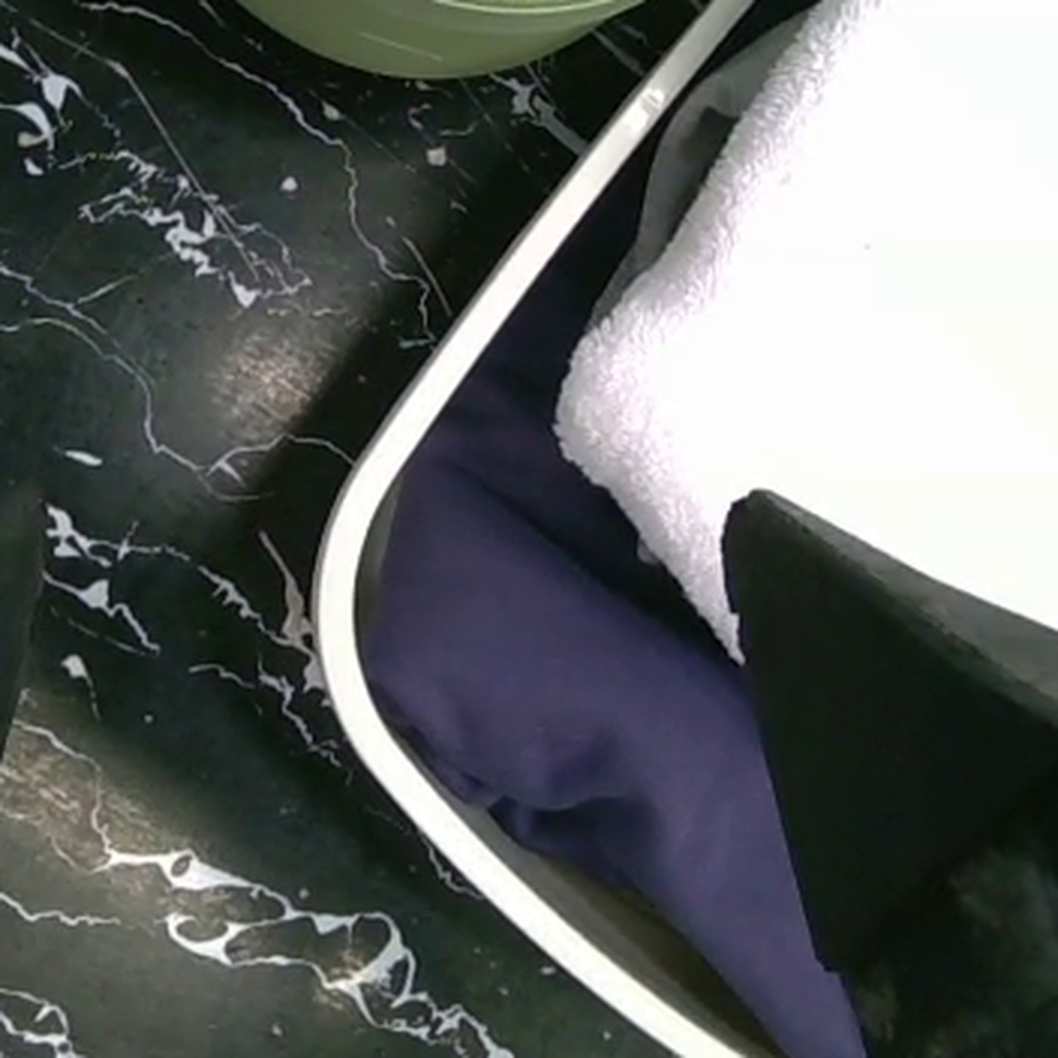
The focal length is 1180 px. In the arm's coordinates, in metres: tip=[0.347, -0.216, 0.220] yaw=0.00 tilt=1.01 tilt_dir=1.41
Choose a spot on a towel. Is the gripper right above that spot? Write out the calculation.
Towel: pixel (996, 296)
Where the gripper would land: (208, 510)
Error right in the picture ≈ 0.179 m
Error up in the picture ≈ 0.055 m
Picture right, in the arm's axes = (cos(yaw), sin(yaw)) = (cos(0.00), sin(0.00)) = (1.000, 0.000)
Picture up, in the arm's axes = (-sin(yaw), cos(yaw)) = (0.000, 1.000)
Move = error right * picture right + error up * picture up = 0.179 * (1.000, 0.000) + 0.055 * (0.000, 1.000) = (0.179, 0.055) m
Goal = tip + move = (0.347, -0.216) + (0.179, 0.055) = (0.526, -0.161) m
Length of the move = sqrt(0.179^2 + 0.055^2) = 0.187 m
Lined up (within 0.02 m)? 0.187 >= 0.02, so no
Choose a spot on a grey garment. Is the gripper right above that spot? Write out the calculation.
Grey garment: pixel (722, 97)
Where the gripper would land: (208, 510)
Error right in the picture ≈ 0.119 m
Error up in the picture ≈ 0.108 m
Picture right, in the arm's axes = (cos(yaw), sin(yaw)) = (cos(0.00), sin(0.00)) = (1.000, 0.000)
Picture up, in the arm's axes = (-sin(yaw), cos(yaw)) = (0.000, 1.000)
Move = error right * picture right + error up * picture up = 0.119 * (1.000, 0.000) + 0.108 * (0.000, 1.000) = (0.119, 0.108) m
Goal = tip + move = (0.347, -0.216) + (0.119, 0.108) = (0.466, -0.108) m
Length of the move = sqrt(0.119^2 + 0.108^2) = 0.161 m
Lined up (within 0.02 m)? 0.161 >= 0.02, so no
